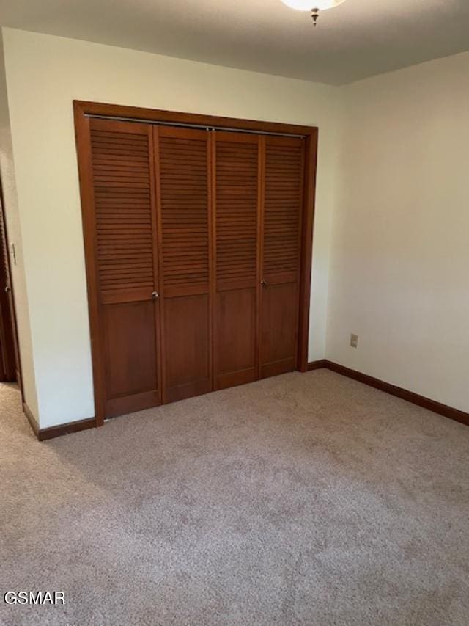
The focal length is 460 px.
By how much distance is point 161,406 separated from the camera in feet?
11.2

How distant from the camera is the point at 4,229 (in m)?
3.15

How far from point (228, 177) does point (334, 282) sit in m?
1.37

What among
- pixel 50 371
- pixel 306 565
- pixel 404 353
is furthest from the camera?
pixel 404 353

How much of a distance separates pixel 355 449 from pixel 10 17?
3.04 meters

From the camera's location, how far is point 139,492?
2408 mm

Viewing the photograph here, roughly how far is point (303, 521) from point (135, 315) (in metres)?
1.73

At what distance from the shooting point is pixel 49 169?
8.80ft

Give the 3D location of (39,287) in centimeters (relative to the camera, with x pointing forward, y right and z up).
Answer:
(276, -118, 16)

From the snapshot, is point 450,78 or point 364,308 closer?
point 450,78

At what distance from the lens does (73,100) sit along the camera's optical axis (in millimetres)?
2684

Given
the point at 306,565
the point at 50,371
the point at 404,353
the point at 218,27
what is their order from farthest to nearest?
the point at 404,353
the point at 50,371
the point at 218,27
the point at 306,565

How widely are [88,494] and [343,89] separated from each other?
139 inches

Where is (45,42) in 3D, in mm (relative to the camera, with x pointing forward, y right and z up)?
(2543, -1057, 1508)

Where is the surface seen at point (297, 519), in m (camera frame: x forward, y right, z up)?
(2.21, 0.31, -1.00)

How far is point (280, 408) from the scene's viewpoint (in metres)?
3.41

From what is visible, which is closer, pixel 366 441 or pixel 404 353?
pixel 366 441

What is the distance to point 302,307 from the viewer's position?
159 inches

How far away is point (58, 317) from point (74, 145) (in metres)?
1.05

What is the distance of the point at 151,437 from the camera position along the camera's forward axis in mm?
2979

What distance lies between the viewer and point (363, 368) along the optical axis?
3.89 metres

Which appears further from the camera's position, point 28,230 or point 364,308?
point 364,308

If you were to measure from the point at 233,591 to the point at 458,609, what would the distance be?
33.7 inches
